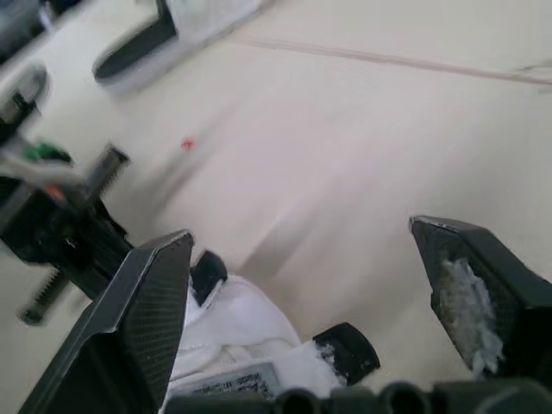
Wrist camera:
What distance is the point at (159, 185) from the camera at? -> 26.4 centimeters.
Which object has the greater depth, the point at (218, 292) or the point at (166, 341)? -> The point at (218, 292).
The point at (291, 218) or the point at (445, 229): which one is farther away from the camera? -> The point at (291, 218).
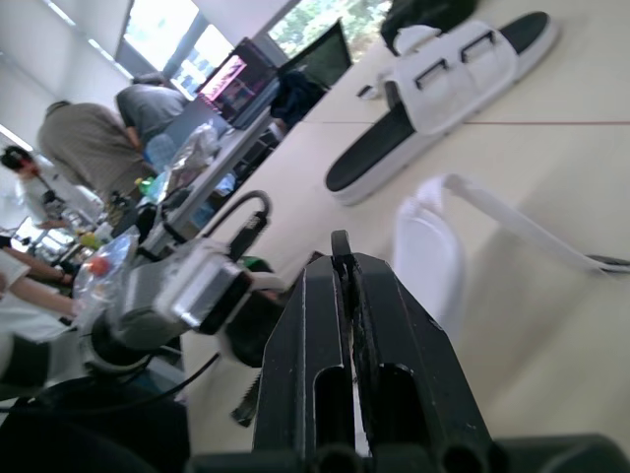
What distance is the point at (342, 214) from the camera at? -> 41.1 centimeters.
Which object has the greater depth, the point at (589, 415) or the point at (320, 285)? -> The point at (589, 415).
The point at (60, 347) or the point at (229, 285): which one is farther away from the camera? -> The point at (60, 347).
